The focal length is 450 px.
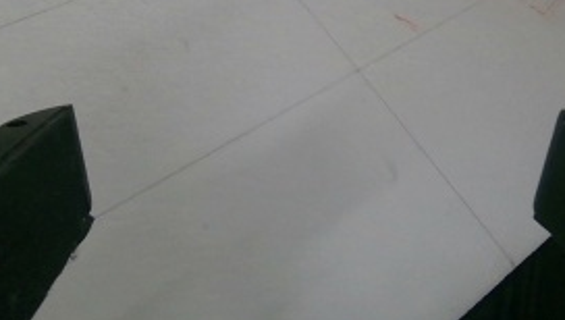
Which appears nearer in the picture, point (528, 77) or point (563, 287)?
point (563, 287)

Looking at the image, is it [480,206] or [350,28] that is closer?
[480,206]

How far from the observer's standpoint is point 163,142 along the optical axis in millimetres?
177

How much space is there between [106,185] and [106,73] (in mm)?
49

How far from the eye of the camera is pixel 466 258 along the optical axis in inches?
7.10

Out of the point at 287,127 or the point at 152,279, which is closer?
the point at 152,279

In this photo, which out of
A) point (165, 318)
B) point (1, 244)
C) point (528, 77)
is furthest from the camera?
point (528, 77)

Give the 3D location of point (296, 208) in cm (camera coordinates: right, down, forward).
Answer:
(0.5, 1.9, 17.6)

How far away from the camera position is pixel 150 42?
0.634ft

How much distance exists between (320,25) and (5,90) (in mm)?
137

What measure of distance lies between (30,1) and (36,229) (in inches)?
6.23

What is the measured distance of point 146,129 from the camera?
17.7 cm

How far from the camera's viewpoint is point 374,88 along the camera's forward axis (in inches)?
8.06

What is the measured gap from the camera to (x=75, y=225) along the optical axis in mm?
83

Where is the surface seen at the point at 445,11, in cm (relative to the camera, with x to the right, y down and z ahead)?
(8.4, -7.6, 23.1)

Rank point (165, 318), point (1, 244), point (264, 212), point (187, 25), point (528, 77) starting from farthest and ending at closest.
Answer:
point (528, 77)
point (187, 25)
point (264, 212)
point (165, 318)
point (1, 244)

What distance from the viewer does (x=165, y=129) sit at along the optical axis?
179mm

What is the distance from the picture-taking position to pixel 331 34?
212 millimetres

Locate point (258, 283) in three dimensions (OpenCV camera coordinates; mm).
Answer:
(-9, 45, 162)

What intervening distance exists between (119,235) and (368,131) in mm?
109

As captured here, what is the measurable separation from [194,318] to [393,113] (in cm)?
12.0

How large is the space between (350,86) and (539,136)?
0.09m

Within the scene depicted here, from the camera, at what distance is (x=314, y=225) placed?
174mm
